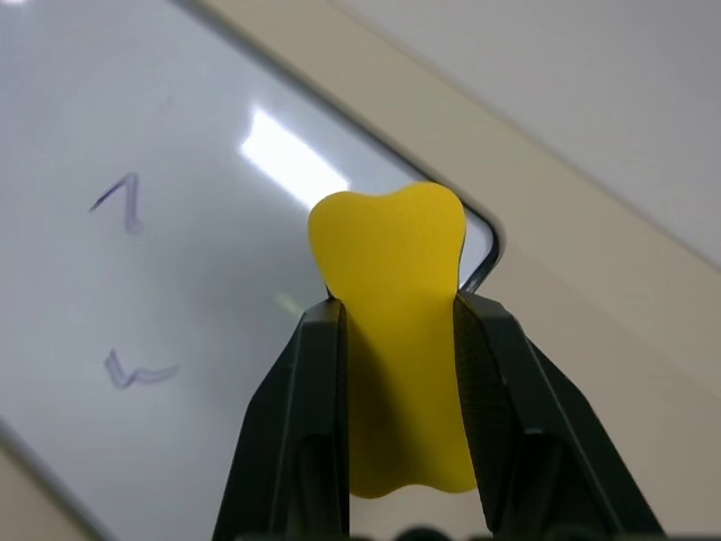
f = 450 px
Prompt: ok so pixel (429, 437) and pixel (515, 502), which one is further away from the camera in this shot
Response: Farther: pixel (429, 437)

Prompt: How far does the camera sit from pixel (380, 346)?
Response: That's 0.094 m.

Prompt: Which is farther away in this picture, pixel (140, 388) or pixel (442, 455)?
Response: It's pixel (140, 388).

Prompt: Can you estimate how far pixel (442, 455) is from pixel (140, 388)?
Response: Approximately 0.132 m.

